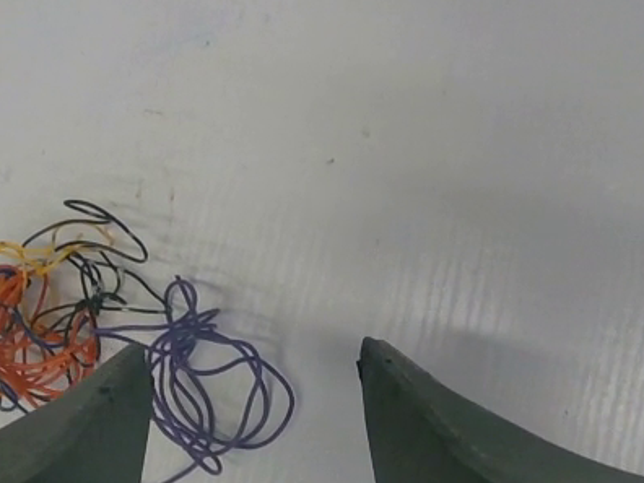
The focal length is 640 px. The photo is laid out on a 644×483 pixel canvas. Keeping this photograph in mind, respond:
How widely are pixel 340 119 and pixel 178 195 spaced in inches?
3.05

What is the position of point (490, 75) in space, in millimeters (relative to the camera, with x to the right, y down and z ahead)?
(61, -61, 244)

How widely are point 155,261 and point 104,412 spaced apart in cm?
17.9

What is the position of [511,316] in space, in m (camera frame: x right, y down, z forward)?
(0.067, 0.027, 0.231)

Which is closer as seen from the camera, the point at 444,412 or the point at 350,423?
the point at 444,412

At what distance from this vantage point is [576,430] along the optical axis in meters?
0.220

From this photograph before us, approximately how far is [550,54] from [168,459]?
0.218m

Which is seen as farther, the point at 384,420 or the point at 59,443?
the point at 384,420

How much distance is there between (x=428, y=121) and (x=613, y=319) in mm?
96

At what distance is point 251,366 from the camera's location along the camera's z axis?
0.813ft

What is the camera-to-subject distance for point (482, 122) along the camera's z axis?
24.2 centimetres

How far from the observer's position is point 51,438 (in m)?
0.085

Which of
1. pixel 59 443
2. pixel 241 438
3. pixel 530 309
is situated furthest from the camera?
pixel 241 438

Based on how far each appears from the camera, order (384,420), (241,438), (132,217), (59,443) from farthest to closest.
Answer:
(132,217), (241,438), (384,420), (59,443)

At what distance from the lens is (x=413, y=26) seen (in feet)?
0.835

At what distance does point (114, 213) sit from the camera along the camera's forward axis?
0.281m

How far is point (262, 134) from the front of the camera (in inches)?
10.47

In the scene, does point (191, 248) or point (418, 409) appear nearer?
point (418, 409)

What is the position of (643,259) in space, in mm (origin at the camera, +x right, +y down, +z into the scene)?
(107, 6, 223)

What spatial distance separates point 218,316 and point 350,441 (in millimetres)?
74

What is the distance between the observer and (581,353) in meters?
0.223

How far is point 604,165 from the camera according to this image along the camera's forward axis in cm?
23.0

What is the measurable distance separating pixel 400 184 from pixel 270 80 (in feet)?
0.237
